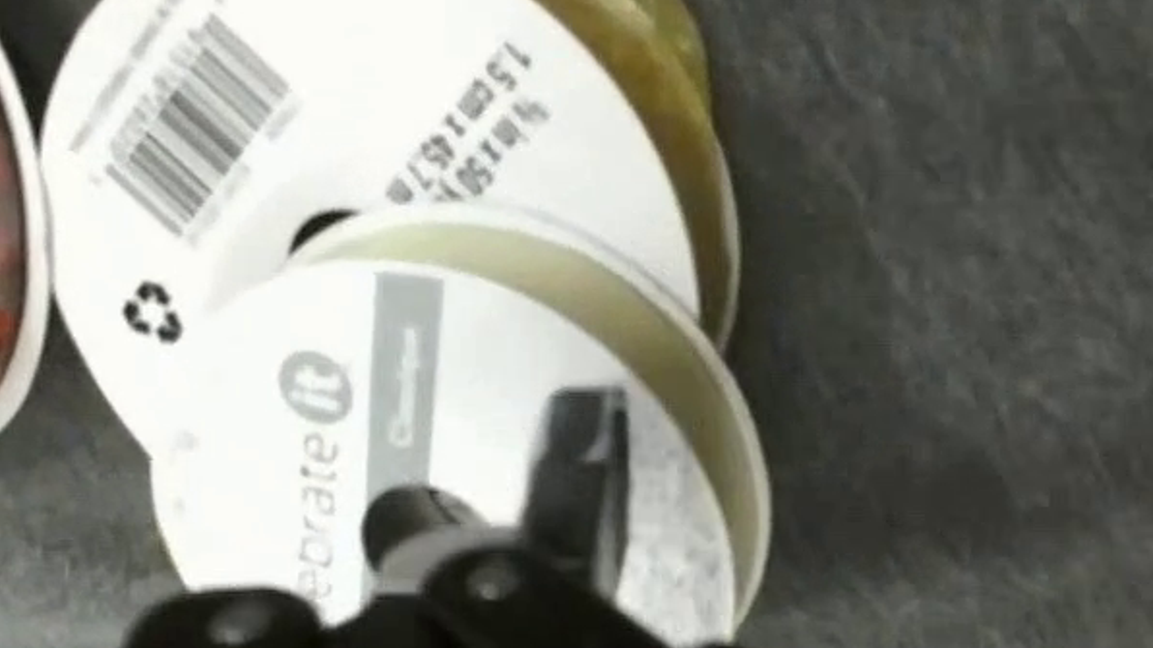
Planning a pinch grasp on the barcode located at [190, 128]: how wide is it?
0.014 metres
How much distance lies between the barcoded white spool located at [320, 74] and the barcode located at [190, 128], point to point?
0.021 metres
